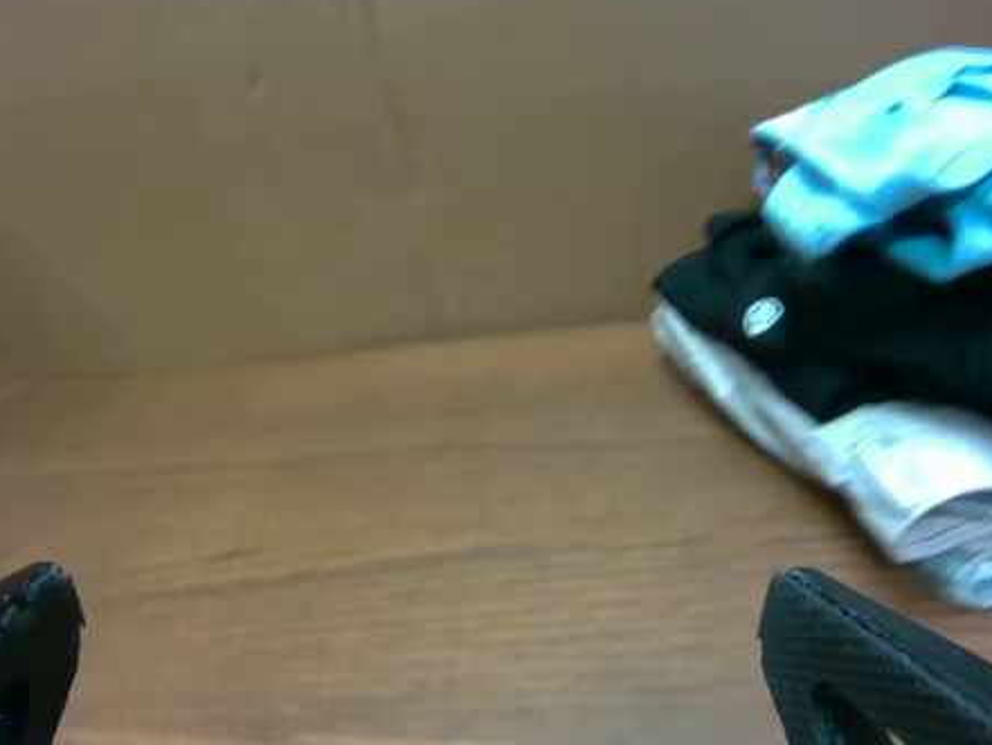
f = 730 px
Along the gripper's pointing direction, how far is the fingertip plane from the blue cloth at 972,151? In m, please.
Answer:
approximately 0.224m
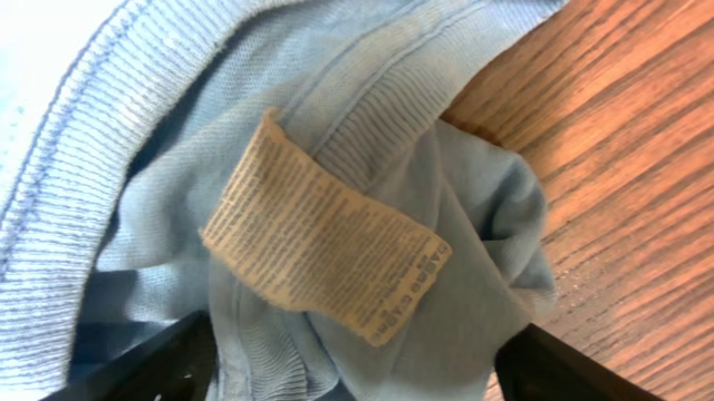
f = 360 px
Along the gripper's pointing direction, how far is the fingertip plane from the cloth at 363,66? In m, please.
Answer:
approximately 0.017m
